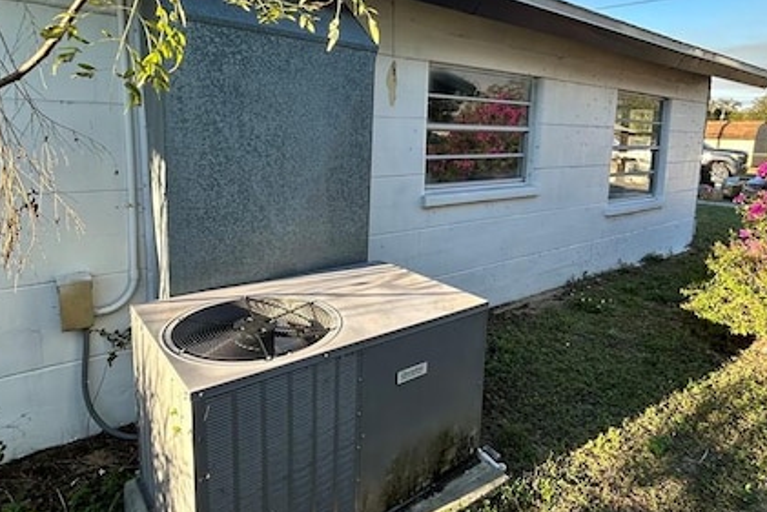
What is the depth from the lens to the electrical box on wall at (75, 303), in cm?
227.5
